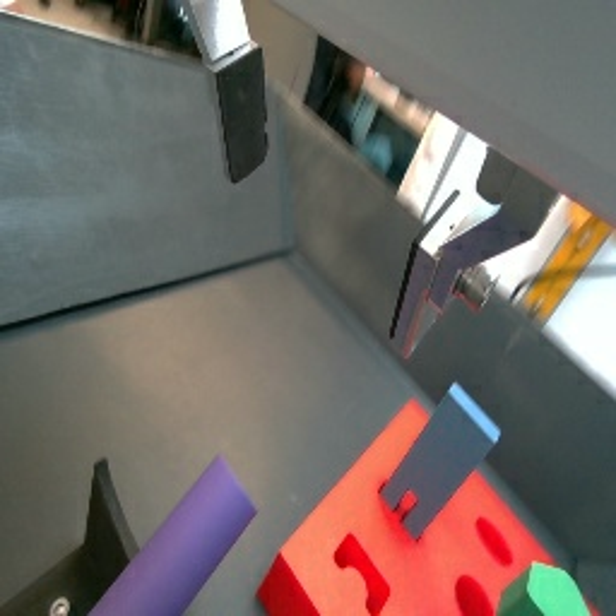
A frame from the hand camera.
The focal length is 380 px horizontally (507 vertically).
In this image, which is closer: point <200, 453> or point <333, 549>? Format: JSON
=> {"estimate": "point <333, 549>"}
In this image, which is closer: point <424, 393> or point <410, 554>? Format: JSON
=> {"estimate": "point <410, 554>"}
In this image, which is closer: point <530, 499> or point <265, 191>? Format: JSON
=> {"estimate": "point <530, 499>"}
